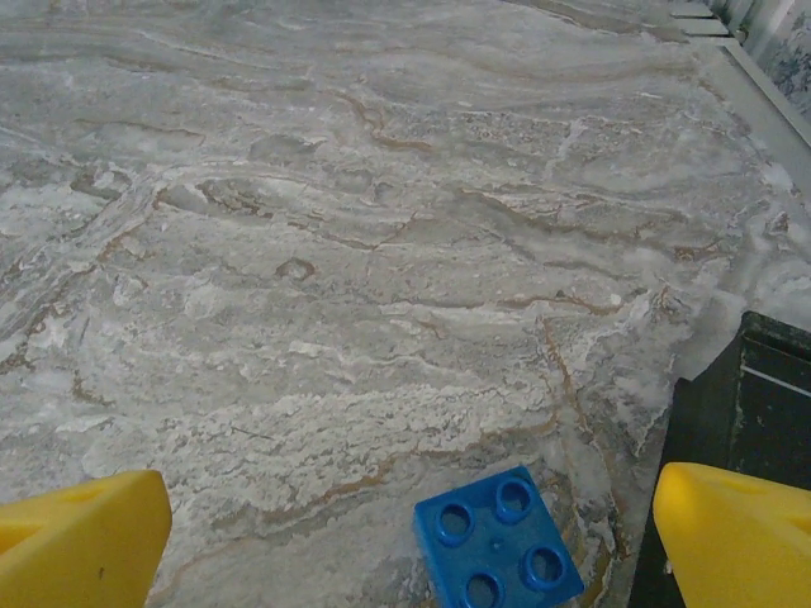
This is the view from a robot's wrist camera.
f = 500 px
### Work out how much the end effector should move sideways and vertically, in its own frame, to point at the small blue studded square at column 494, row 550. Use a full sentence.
To line the gripper up with the small blue studded square at column 494, row 550 in its own frame, it should move 20 millimeters right and 30 millimeters down.

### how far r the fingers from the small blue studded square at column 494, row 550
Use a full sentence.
From the end effector fingertips to the small blue studded square at column 494, row 550 it is 38 millimeters.

